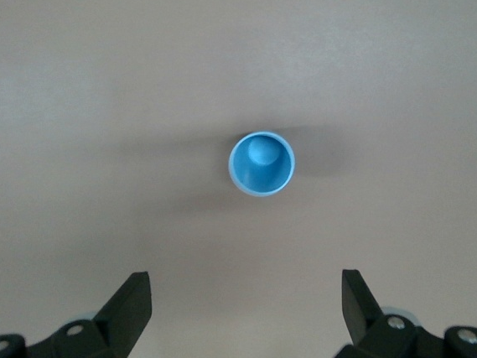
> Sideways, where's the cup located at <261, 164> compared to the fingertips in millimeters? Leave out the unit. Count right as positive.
5
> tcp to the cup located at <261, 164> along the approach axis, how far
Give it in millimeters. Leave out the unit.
340
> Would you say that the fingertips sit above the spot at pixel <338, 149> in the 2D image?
no
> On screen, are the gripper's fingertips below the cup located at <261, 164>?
yes
